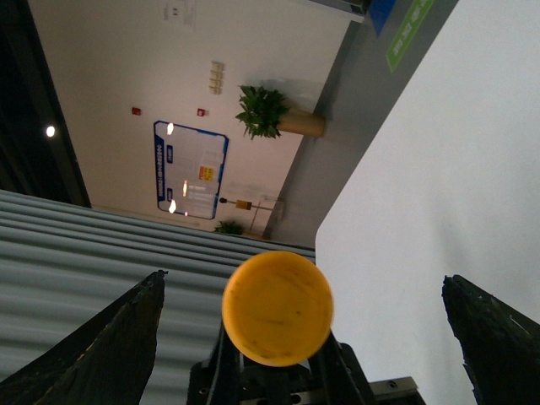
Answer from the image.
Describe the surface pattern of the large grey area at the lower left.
It has a ribbed look, with long parallel ridges or folds.
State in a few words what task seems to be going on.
Gripping or handling a round orange object.
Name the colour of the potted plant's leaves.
The plant's leaves are green.
Tell me the distance from the viewpoint to the spot at pixel (x=396, y=275). Measure in mm.
456 mm
